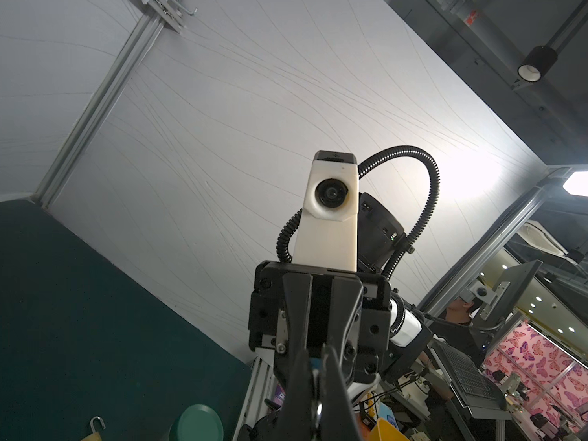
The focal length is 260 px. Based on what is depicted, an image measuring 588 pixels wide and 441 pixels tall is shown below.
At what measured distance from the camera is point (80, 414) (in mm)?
455

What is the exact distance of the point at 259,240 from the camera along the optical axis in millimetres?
763

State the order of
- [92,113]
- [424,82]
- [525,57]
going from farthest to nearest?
1. [525,57]
2. [92,113]
3. [424,82]

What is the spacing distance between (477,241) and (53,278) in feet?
3.404

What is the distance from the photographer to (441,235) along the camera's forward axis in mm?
720

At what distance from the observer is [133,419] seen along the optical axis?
0.494 meters

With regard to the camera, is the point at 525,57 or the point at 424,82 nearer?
the point at 424,82

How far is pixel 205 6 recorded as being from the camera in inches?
26.52

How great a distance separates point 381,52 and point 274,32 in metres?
0.278

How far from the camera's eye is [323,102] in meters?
0.687

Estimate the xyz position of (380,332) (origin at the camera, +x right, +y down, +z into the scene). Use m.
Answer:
(0.064, 0.076, 0.191)

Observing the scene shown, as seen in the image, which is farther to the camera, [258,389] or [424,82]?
[258,389]

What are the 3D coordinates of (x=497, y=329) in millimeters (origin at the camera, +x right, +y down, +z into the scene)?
(454, 227, 562)

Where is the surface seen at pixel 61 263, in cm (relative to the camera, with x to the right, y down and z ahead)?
(-52.6, 9.1, 64.3)

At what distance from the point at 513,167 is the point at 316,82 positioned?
0.572m

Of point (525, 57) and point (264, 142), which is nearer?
point (264, 142)

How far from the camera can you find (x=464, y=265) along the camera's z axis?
0.714 m

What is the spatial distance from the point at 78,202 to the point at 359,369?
35.13 inches

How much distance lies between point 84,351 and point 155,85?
0.591 meters

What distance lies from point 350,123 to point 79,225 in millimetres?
804

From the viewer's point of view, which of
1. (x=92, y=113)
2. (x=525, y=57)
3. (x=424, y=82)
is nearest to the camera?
(x=424, y=82)

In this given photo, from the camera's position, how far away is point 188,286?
80.2 centimetres

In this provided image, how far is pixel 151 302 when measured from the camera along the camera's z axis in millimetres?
723
